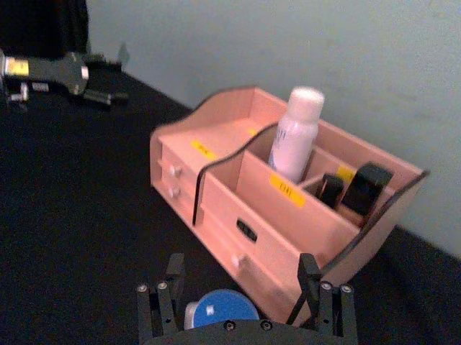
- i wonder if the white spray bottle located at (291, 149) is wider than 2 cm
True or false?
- true
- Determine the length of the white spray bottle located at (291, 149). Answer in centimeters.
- 9.9 cm
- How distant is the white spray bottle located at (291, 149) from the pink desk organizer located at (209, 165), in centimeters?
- 9.3 cm
